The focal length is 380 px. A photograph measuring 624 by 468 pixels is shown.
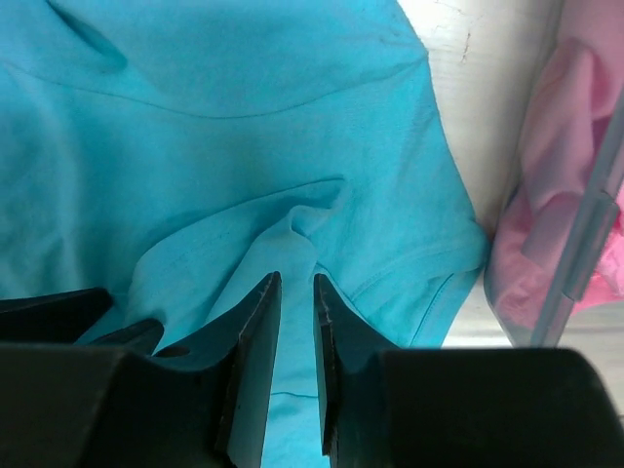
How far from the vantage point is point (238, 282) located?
20.5cm

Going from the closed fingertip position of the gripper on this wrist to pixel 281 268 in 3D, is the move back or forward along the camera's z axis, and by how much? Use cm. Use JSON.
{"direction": "forward", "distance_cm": 5.4}

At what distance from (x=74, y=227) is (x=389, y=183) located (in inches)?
6.46

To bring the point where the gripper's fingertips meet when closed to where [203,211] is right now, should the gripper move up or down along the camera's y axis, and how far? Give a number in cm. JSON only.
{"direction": "up", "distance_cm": 3.1}

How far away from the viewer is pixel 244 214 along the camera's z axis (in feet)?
0.645

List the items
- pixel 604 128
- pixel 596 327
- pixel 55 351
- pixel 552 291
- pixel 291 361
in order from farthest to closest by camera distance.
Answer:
pixel 596 327
pixel 291 361
pixel 604 128
pixel 552 291
pixel 55 351

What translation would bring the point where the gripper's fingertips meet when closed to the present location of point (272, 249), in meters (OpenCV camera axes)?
(-0.014, -0.012, 0.048)

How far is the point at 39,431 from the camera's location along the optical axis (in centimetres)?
3.1

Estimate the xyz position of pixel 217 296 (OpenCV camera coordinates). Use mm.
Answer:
(-53, 32, 212)

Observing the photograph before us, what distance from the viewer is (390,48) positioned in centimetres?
16.1

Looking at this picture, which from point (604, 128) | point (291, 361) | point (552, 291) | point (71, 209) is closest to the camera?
point (552, 291)

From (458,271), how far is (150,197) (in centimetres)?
17.6

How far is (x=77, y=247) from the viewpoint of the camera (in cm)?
19.8

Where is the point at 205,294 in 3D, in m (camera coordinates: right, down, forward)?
(-0.059, 0.030, 0.209)

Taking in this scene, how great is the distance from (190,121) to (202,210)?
45 millimetres

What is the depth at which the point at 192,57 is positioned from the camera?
0.499ft

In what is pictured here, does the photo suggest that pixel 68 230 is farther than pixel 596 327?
No

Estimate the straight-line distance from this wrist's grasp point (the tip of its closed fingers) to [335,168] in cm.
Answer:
7.0

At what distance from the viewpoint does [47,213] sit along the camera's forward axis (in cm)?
18.9

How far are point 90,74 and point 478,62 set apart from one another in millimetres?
175

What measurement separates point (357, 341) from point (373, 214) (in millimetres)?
131

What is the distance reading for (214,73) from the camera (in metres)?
0.157

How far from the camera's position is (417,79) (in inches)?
6.74

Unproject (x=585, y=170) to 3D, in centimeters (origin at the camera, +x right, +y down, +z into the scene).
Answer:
(11.2, -2.9, 15.5)

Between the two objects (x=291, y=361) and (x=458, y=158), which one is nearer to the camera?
(x=458, y=158)

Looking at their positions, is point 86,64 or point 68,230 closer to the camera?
point 86,64

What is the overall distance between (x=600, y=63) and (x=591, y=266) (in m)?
0.088
